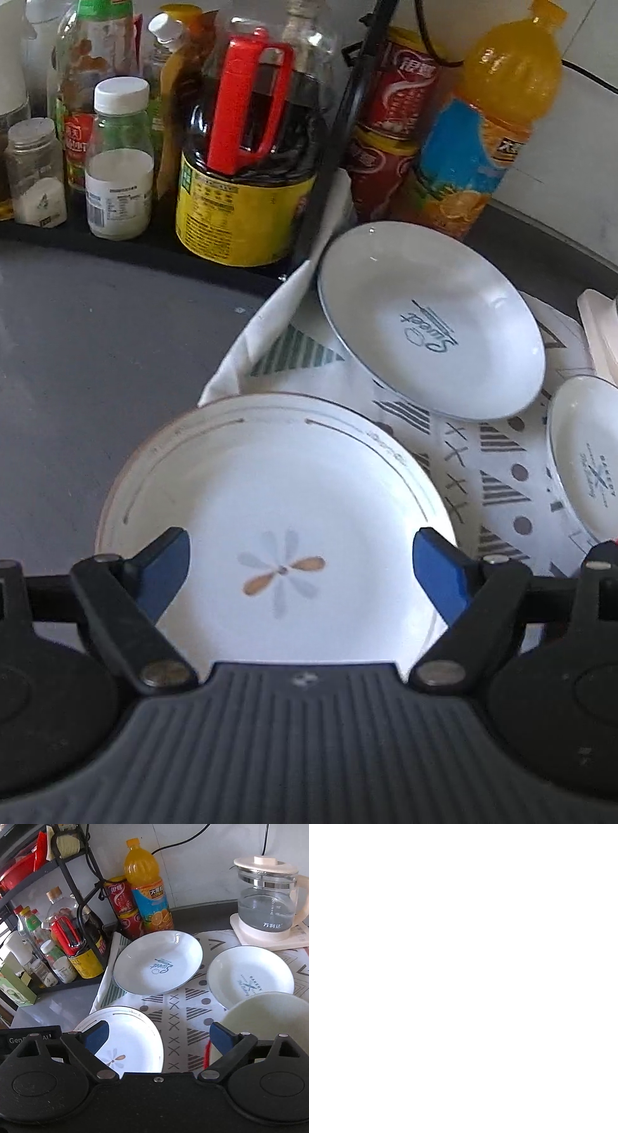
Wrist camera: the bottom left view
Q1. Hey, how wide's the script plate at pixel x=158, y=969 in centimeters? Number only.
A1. 20.1

